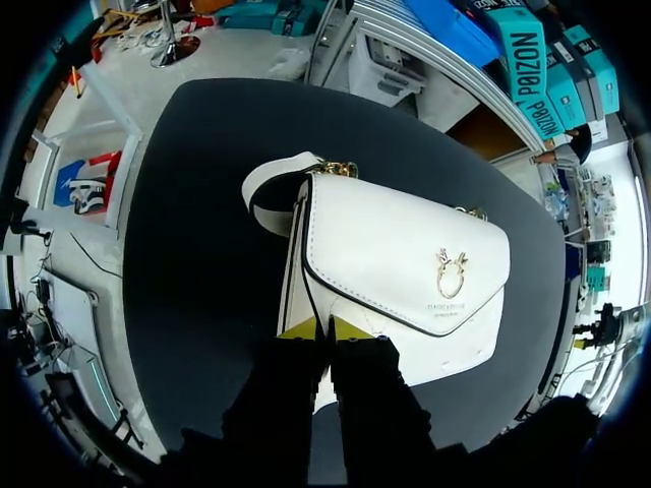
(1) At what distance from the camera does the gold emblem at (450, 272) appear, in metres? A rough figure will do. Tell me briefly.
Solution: Roughly 0.14 m.
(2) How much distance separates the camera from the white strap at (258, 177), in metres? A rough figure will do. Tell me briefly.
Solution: I'd say 0.14 m.
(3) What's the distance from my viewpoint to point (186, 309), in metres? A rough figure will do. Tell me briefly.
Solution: Maybe 0.13 m.
